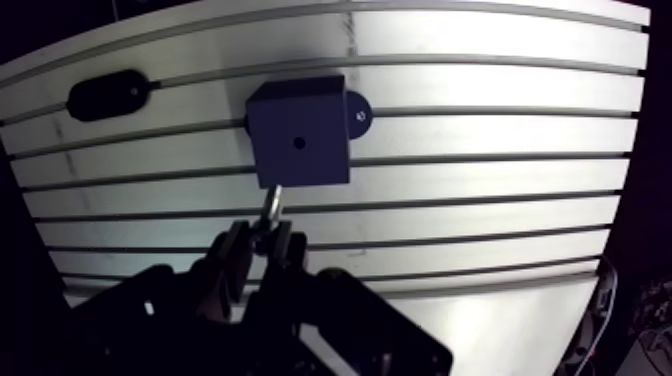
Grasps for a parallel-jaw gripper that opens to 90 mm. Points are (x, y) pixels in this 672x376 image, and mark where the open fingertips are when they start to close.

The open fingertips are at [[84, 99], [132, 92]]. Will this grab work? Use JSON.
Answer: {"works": false, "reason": "too_narrow"}

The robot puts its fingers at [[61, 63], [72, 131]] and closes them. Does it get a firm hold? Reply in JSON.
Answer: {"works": false, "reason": "slips"}

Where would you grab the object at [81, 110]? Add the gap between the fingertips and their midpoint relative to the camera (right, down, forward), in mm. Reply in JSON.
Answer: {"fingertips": [[101, 66], [114, 125]], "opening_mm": 67, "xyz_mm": [-236, -108, 342]}

